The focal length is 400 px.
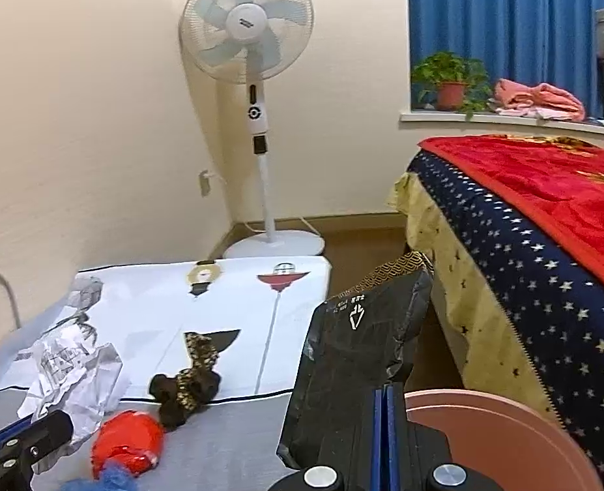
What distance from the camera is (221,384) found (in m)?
0.398

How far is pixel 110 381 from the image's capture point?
0.225 meters

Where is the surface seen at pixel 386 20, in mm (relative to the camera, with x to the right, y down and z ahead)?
(287, -915, 1407)

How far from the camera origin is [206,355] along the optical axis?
0.403 metres

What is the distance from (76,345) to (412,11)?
2.290 metres

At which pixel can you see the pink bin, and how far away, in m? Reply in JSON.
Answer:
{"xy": [565, 460], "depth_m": 0.250}

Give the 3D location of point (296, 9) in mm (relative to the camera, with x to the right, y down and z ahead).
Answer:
(-57, -784, 1169)

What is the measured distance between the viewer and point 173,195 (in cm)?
119.0

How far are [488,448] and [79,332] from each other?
0.574m

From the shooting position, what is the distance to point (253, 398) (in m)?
0.370

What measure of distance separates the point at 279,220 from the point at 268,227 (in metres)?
0.197

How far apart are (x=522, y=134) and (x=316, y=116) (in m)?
0.875

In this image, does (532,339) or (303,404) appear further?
(532,339)

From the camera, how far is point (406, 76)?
1488 millimetres

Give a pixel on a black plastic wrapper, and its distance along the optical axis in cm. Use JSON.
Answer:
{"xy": [363, 356], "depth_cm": 14.0}

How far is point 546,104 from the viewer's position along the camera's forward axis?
4.817 feet

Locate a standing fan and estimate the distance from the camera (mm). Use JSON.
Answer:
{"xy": [251, 68], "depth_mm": 1302}

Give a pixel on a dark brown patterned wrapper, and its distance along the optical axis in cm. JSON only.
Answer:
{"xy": [189, 383], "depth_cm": 36.7}

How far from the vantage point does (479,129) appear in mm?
1527

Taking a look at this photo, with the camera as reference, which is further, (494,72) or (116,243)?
(494,72)

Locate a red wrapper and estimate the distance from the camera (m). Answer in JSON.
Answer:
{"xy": [128, 441], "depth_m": 0.302}

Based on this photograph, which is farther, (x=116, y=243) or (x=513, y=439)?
(x=116, y=243)
